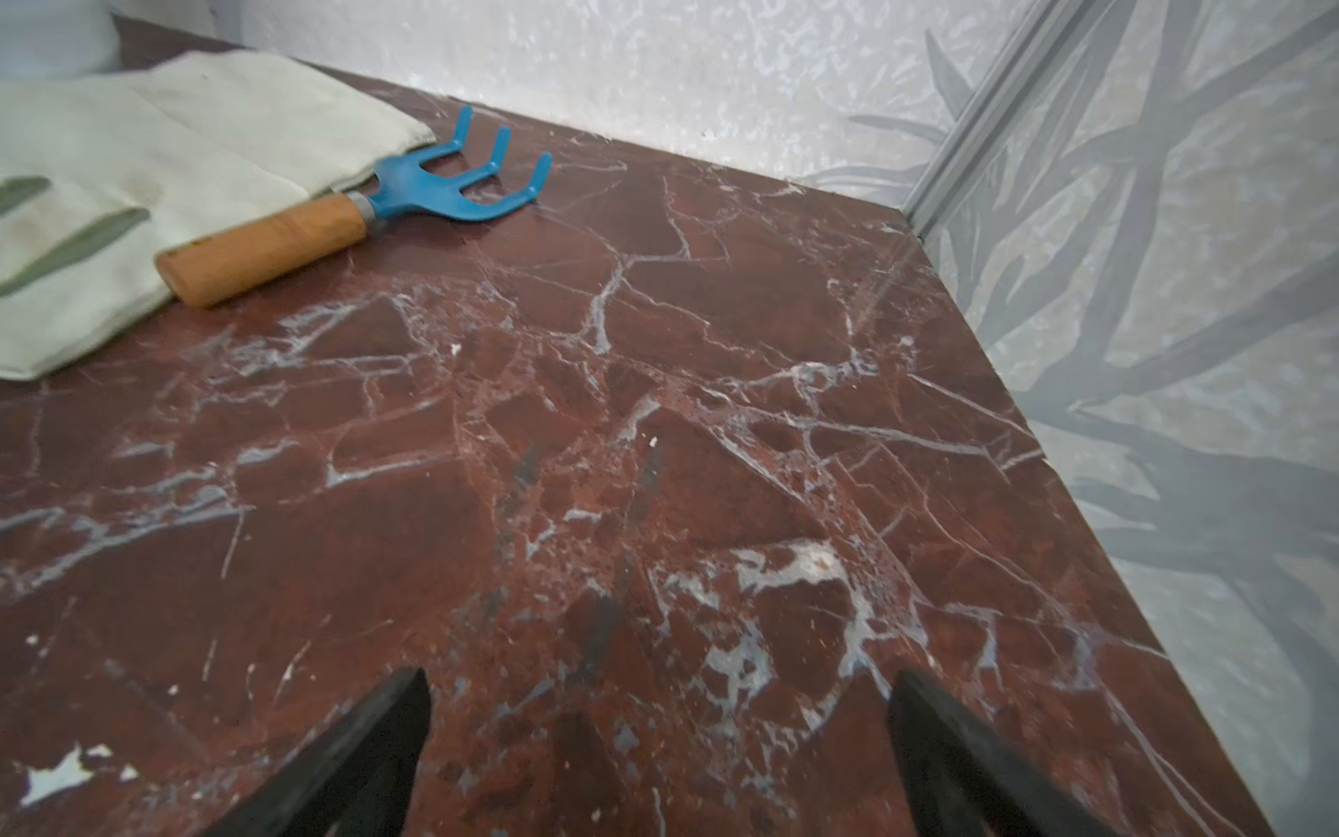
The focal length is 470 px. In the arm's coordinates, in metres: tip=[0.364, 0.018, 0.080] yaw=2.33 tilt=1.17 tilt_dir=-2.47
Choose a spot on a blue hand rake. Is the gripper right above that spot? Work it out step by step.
Blue hand rake: pixel (434, 189)
Where the gripper would land: (601, 748)
Gap right in the picture: about -0.116 m
Gap up in the picture: about 0.252 m
Picture right, in the arm's axes = (cos(yaw), sin(yaw)) = (cos(2.33), sin(2.33)) = (-0.688, 0.725)
Picture up, in the arm's axes = (-sin(yaw), cos(yaw)) = (-0.725, -0.688)
Move = gap right * picture right + gap up * picture up = -0.116 * (-0.688, 0.725) + 0.252 * (-0.725, -0.688) = (-0.103, -0.257) m
Target = tip + move = (0.364, 0.018) + (-0.103, -0.257) = (0.261, -0.239) m
Length of the move = sqrt((-0.103)^2 + (-0.257)^2) = 0.277 m
Lined up (within 0.02 m)? 0.277 >= 0.02, so no
